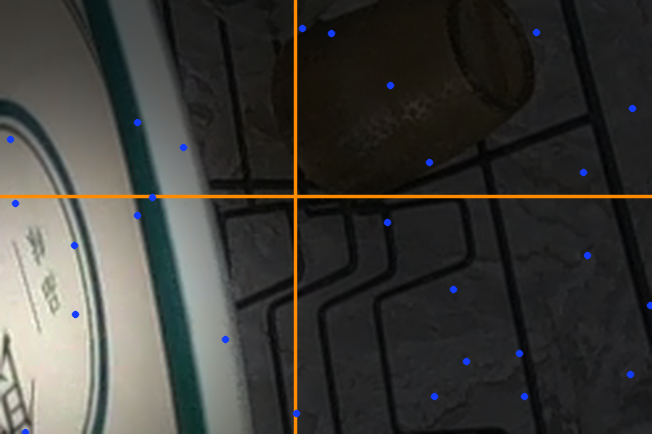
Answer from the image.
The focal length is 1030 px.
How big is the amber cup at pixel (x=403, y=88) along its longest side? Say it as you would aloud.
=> ten centimetres
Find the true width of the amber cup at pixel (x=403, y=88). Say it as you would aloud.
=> seven centimetres
